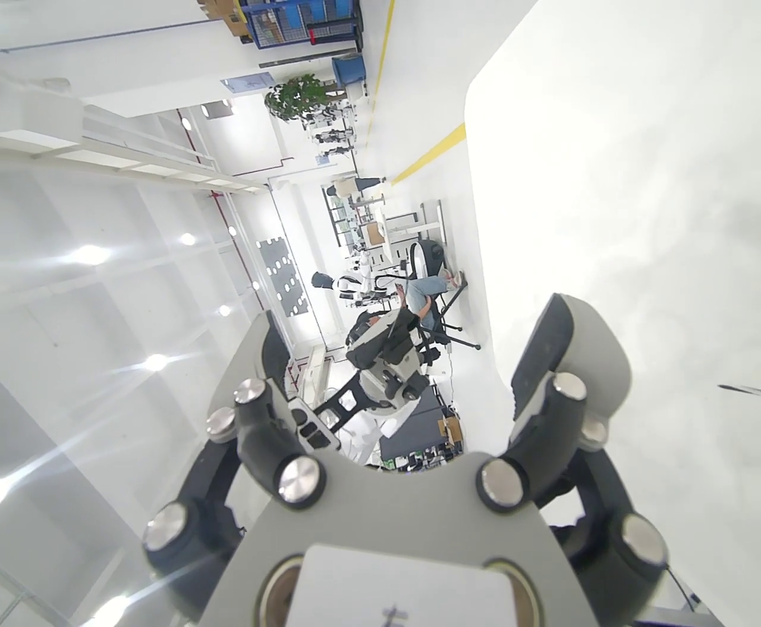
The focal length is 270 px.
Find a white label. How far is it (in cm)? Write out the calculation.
Location: (345, 586)
Edges: (296, 586), (510, 586)
Size in the image = 510 - 296 = 214 px
Physical size ≈ 3.5 cm
Depth = focal length * physical size / size in the image = 270 * 3.5 / 214 = 4.4 cm
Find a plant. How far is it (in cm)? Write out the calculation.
Location: (294, 98)
Edges: (269, 111), (322, 84)
Size in the image = sqrt((322 - 269)^2 + (111 - 84)^2) = 59 px
Physical size ≈ 104.8 cm
Depth = focal length * physical size / size in the image = 270 * 104.8 / 59 = 479.6 cm
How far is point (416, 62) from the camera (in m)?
2.351
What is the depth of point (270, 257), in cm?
679.6
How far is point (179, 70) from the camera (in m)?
3.719
